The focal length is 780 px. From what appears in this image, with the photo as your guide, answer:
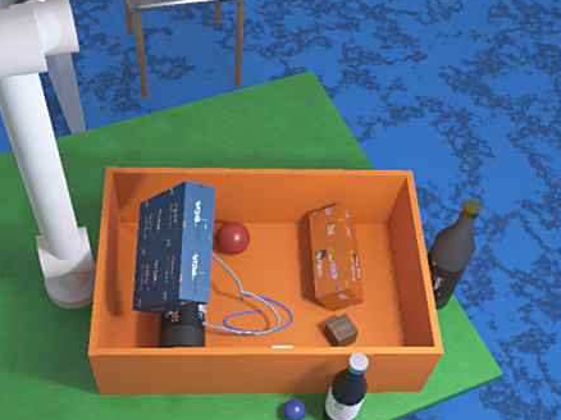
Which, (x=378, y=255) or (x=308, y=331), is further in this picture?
(x=378, y=255)

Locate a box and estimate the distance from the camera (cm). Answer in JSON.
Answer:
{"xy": [174, 249], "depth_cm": 128.7}

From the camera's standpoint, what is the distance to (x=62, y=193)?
4.131 ft

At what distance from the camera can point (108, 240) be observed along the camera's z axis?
143.1 cm

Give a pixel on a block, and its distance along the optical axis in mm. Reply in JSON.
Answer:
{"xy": [341, 332], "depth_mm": 1465}

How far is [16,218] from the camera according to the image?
63.83 inches

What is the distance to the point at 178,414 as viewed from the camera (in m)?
1.394

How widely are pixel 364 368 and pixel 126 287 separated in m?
0.551

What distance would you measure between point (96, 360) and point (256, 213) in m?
0.494

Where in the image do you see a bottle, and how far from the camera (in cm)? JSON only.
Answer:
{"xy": [452, 254], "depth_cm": 141.1}

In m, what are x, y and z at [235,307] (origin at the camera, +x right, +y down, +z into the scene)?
(-0.090, 0.195, 1.531)

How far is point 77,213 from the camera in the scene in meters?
1.641

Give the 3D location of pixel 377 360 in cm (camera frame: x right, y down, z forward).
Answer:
(16.8, 26.1, 133.2)

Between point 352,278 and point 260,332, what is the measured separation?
20.7 cm

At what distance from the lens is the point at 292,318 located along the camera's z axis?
152.2cm

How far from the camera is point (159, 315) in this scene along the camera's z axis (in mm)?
1450

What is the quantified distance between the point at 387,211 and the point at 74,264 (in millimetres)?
653

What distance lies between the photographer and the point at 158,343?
1416mm
